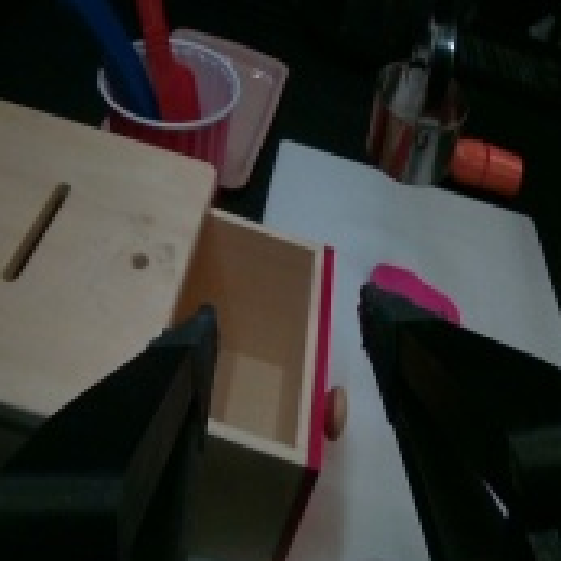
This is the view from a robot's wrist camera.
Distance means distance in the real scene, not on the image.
(1) How far apart, point to point, are the spot at [189, 387] and the spot at [4, 345]? Tell me briefly.
Solution: Estimated: 12.8 cm.
(2) which is deeper the spot at [189, 387] or the spot at [371, 345]
Tell me briefly.
Solution: Looks like the spot at [371, 345].
(3) Seen from the camera, which is farther off, the spot at [92, 118] or the spot at [332, 501]? Tell me briefly.
Solution: The spot at [92, 118] lies farther out.
(4) Report the depth value at the spot at [11, 355]. Tell me briefly.
Solution: 20.3 cm.
(5) Give me the depth of the spot at [4, 345]. Tell me briefly.
Solution: I'd say 20.5 cm.
(6) distance from camera to the spot at [539, 325]? Tell me briefly.
Solution: Approximately 43.8 cm.
